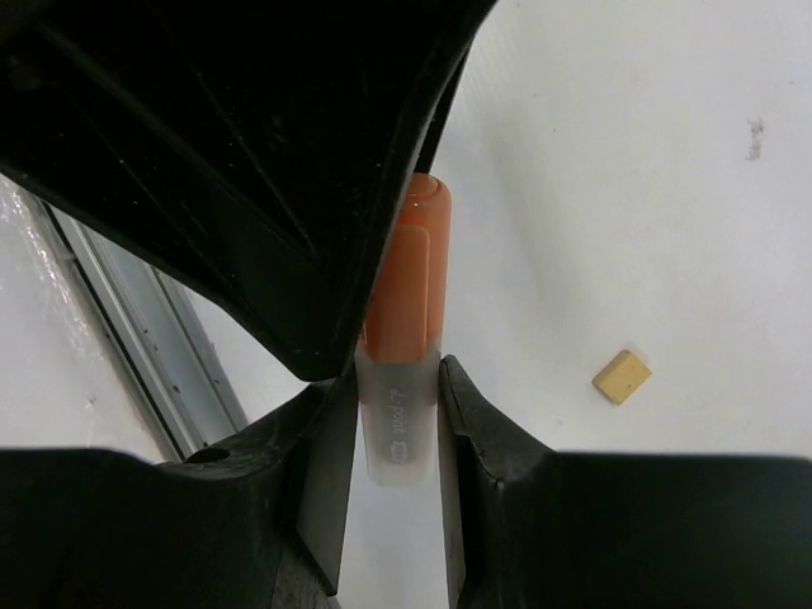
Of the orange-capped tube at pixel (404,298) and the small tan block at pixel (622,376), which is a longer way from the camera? the small tan block
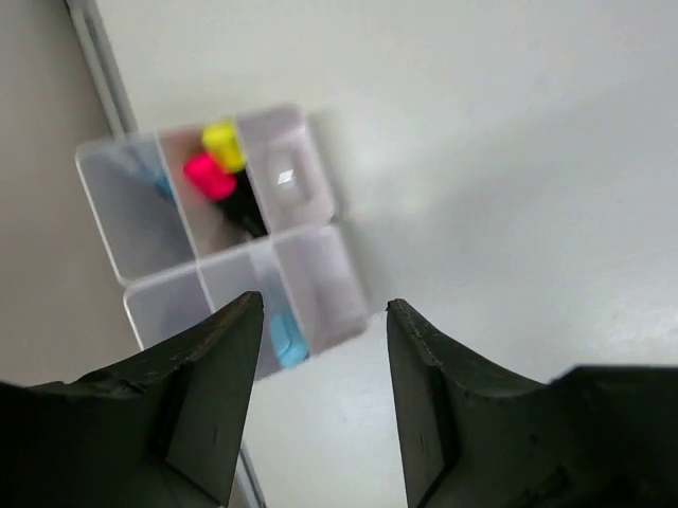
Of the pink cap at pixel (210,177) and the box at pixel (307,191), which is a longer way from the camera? the box
